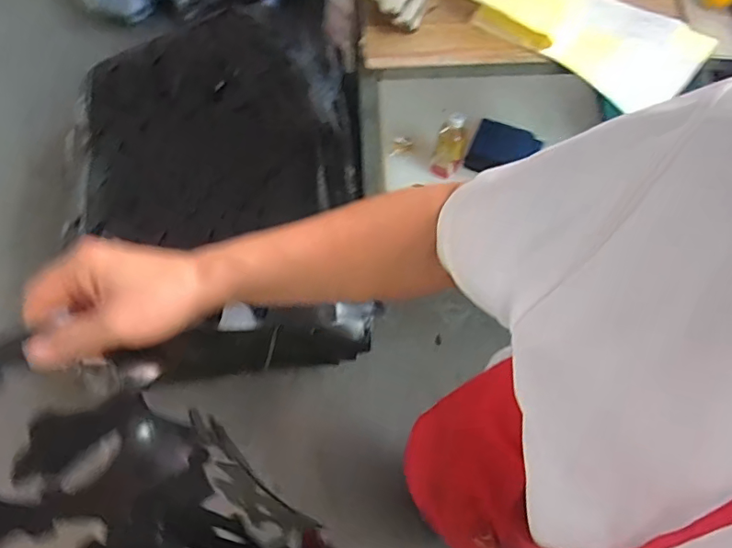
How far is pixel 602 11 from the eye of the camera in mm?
902

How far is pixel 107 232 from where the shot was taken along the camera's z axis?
1137mm

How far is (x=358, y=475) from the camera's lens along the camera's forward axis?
3.928 ft

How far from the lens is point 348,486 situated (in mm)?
1189

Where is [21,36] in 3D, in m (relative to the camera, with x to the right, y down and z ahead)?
(-1.179, -0.814, 1.762)

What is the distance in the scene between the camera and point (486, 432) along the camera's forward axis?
52.0 centimetres

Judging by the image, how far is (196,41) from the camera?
1.26 meters

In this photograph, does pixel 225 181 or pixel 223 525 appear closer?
pixel 223 525

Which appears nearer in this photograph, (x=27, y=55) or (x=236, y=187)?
(x=236, y=187)

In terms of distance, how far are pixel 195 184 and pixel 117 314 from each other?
2.771 feet

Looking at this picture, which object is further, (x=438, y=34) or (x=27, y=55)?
(x=27, y=55)

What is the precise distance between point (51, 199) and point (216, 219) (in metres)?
1.30

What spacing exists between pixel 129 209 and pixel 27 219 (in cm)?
120.8

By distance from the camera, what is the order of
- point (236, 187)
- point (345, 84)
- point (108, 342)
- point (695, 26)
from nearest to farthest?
point (108, 342), point (695, 26), point (236, 187), point (345, 84)

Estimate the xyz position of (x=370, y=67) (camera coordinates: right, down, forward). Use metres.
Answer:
(0.007, -0.353, 0.880)

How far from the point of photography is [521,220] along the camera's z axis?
278mm

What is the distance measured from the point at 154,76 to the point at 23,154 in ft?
3.54

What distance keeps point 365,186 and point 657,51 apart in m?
0.60

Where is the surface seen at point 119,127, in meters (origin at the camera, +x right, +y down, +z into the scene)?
(-0.626, -0.372, 1.303)

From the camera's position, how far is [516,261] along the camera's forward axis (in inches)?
10.51

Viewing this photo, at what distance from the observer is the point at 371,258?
374 mm

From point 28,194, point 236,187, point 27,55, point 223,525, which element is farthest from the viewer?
point 28,194

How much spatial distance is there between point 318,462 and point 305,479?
46 millimetres
